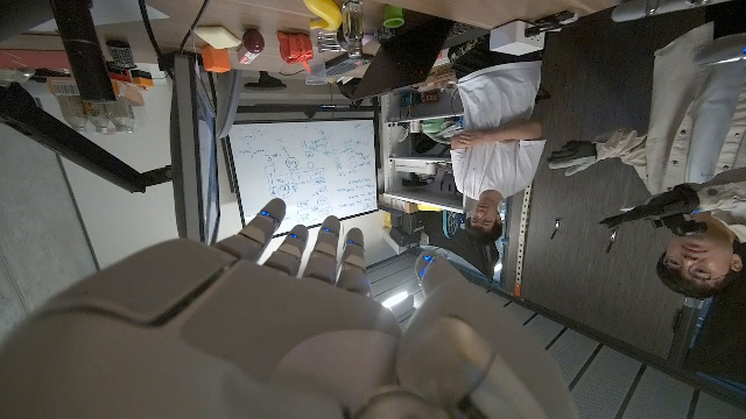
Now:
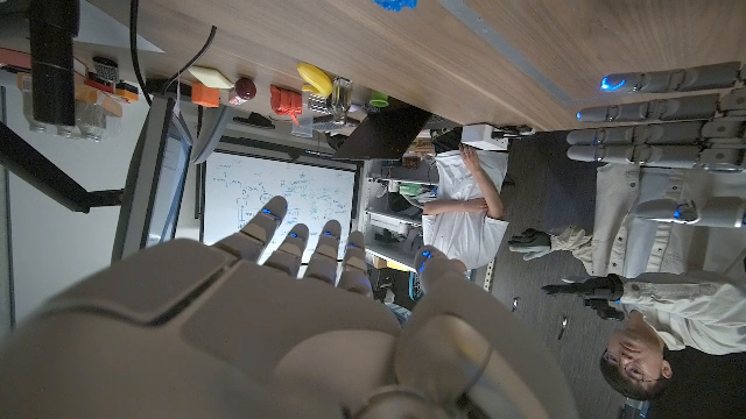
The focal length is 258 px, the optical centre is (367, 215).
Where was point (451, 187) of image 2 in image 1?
[478, 115]
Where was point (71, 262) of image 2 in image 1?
[139, 248]
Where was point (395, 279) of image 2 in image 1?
[428, 221]
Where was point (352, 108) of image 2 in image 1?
[365, 40]
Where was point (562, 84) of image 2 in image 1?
out of view
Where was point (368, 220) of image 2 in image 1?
[394, 167]
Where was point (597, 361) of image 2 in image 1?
[653, 267]
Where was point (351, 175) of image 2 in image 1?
[369, 122]
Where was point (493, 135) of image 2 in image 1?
[527, 33]
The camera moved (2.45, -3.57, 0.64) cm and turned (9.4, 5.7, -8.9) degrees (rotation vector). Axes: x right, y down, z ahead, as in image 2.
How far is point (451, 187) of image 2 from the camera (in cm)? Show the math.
Same point in image 1: (478, 115)
Lens distortion: small, but non-square pixels can throw off triangulation
Depth by eye ≈ 175.5 cm
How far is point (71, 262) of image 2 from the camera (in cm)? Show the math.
Same point in image 1: (139, 248)
Lens distortion: small
Corrected for the turn = (139, 248) rotated by (-9.4, -5.7, 8.9) degrees = (76, 255)
Shift in y = 255 − 262 = -7 px, too small to triangulate
Depth by eye ≈ 156.2 cm
